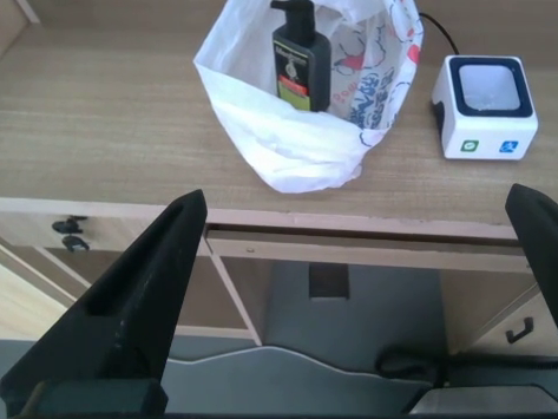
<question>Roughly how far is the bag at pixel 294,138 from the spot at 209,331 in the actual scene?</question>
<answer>73.1 centimeters</answer>
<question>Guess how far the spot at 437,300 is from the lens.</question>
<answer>104.9 centimeters</answer>
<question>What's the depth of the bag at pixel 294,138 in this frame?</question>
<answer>38.3 centimeters</answer>
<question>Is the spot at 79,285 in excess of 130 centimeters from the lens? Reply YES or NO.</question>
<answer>NO</answer>
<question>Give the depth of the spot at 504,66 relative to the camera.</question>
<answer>42.7 centimeters</answer>
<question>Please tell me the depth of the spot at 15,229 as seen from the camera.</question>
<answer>53.5 centimeters</answer>
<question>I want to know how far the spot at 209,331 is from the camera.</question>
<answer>98.3 centimeters</answer>
